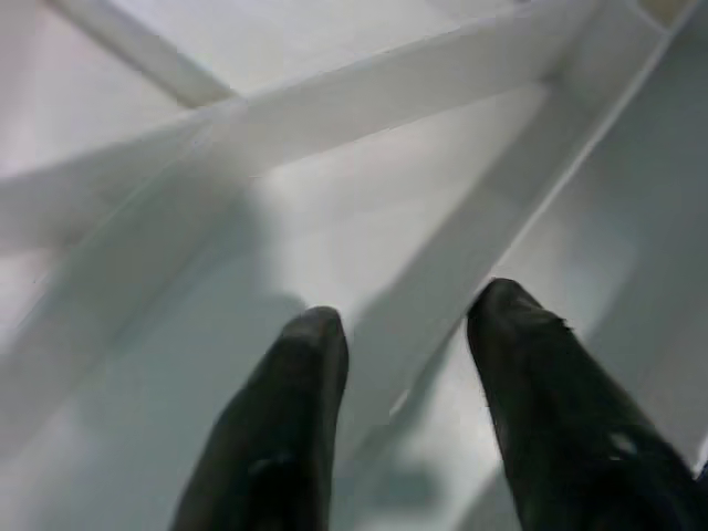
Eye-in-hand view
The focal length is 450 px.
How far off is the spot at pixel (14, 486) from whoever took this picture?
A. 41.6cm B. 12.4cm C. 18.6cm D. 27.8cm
B. 12.4cm

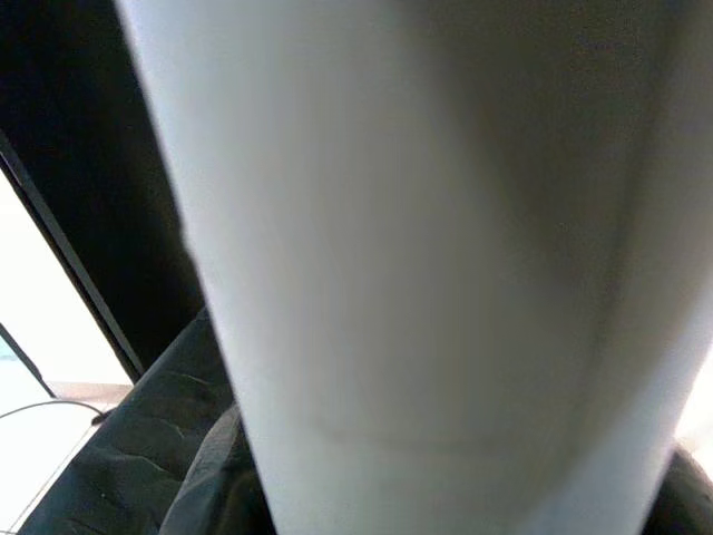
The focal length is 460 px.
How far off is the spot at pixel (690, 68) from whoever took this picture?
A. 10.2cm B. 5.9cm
A. 10.2cm

